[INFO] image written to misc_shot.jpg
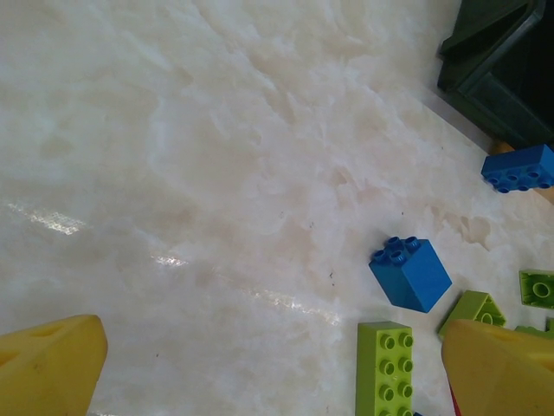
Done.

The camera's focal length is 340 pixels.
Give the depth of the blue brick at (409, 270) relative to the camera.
about 22.0 cm
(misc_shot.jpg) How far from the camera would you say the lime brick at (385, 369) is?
about 21.7 cm
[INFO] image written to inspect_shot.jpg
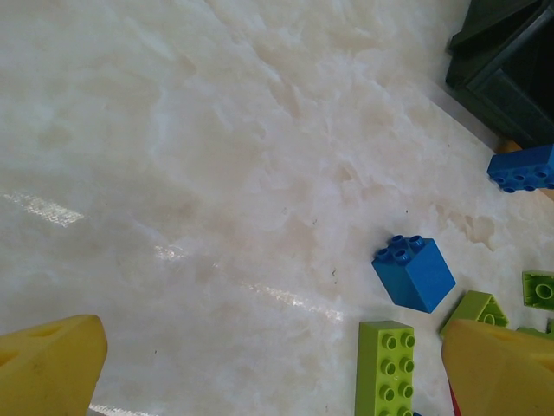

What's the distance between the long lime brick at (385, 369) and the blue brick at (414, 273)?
about 6.3 cm
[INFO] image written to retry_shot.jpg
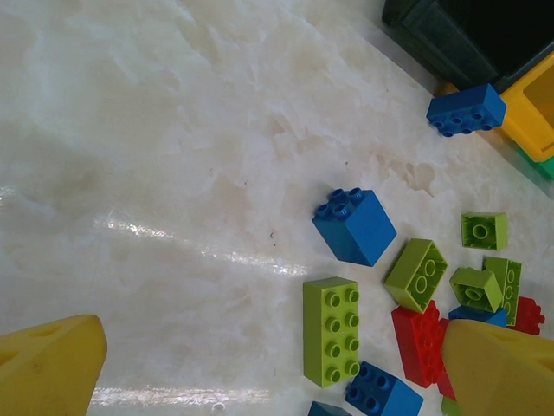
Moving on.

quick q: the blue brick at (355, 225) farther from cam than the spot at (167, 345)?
yes
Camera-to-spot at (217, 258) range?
about 19.4 cm
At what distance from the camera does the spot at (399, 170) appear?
about 27.6 cm
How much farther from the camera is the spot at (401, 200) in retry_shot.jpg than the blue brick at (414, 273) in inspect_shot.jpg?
6.1 cm
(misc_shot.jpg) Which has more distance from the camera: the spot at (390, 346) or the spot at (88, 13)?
the spot at (390, 346)
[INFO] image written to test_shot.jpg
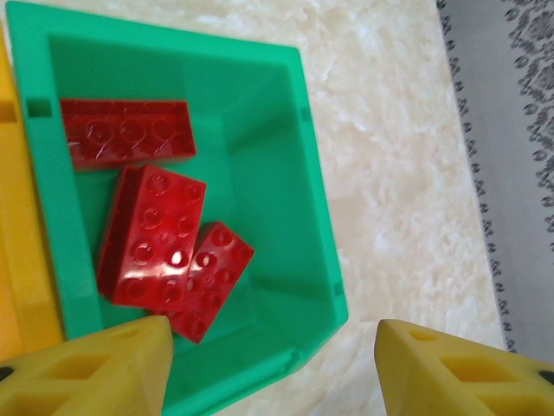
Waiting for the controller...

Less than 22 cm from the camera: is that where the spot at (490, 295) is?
no
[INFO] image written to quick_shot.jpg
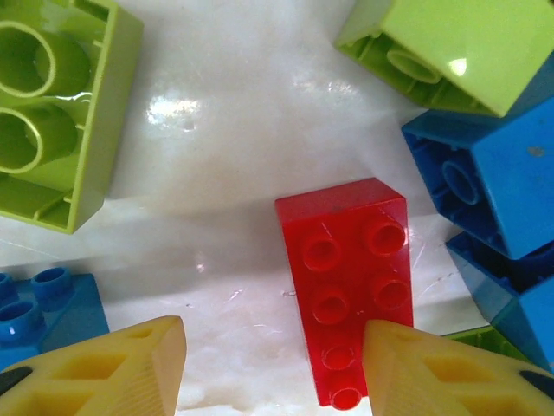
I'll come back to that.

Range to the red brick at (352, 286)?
about 8.8 cm
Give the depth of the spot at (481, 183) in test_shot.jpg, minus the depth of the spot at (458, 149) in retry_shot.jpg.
16.5 cm
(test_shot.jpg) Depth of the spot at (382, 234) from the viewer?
about 31.2 cm
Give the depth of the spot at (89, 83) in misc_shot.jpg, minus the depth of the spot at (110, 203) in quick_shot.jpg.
8.2 cm
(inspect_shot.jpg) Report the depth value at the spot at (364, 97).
about 24.7 cm
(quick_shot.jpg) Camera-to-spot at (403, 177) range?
about 10.2 cm
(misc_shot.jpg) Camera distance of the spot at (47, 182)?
about 16.7 cm
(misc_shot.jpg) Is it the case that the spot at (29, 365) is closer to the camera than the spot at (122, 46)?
yes
